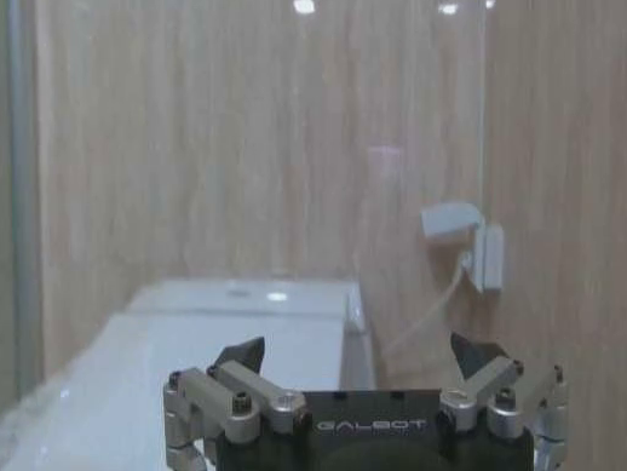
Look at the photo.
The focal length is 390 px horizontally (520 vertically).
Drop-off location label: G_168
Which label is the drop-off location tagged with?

G_168

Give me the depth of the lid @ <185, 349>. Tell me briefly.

Around 0.569 m.

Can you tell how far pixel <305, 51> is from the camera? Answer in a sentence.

That's 0.910 m.

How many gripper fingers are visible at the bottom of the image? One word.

Two

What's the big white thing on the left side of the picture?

A toilet

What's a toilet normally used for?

It's used for relieving yourself and flushing the waste away.

